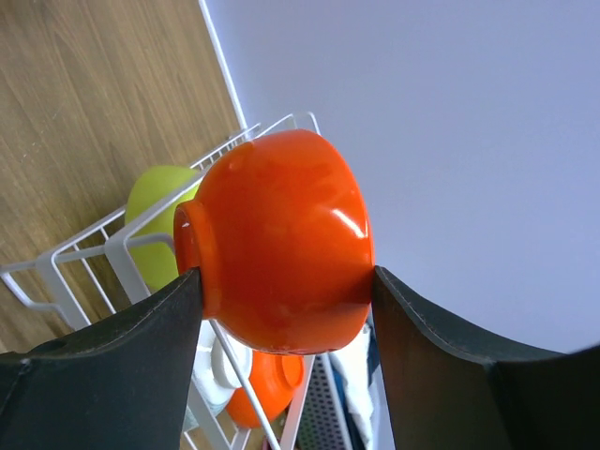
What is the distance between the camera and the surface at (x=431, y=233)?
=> 67.3cm or so.
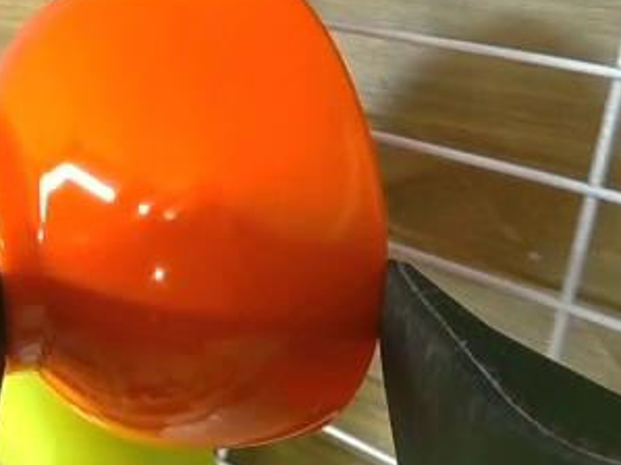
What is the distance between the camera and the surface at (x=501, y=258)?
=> 24.1cm or so.
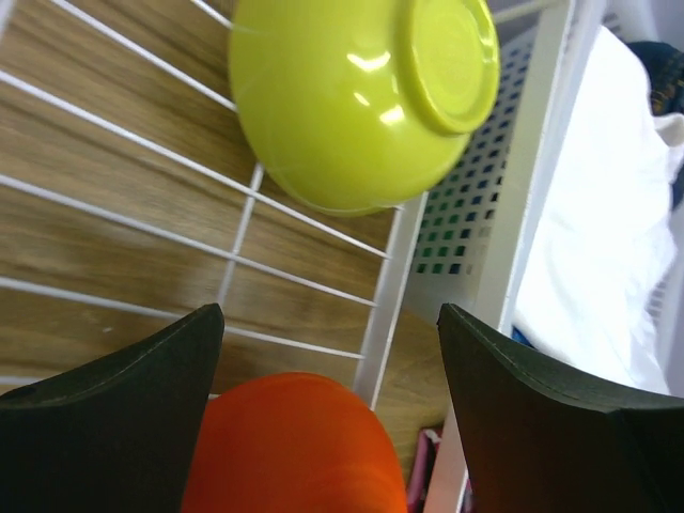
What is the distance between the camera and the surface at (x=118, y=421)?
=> 8.2cm or so.
